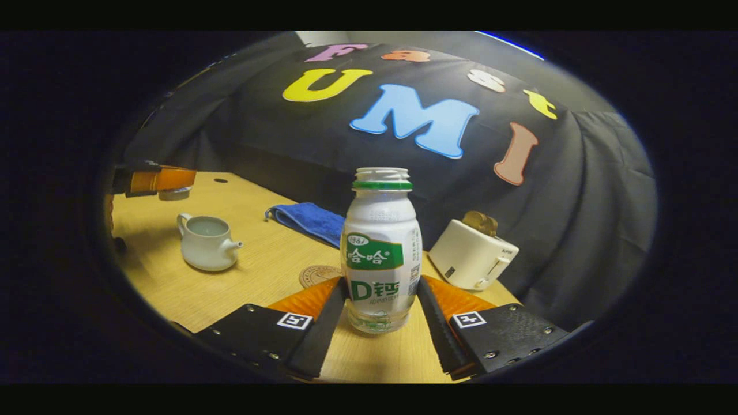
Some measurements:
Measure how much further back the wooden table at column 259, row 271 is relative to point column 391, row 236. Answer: 9.6 cm
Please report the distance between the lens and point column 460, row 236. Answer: 38.0 cm
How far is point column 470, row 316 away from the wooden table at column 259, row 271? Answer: 25.3 cm
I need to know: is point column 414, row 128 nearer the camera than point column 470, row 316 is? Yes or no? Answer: No
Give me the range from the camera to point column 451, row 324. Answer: 6.7 cm
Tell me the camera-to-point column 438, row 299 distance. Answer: 10.0 cm
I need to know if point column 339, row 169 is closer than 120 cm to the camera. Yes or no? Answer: Yes
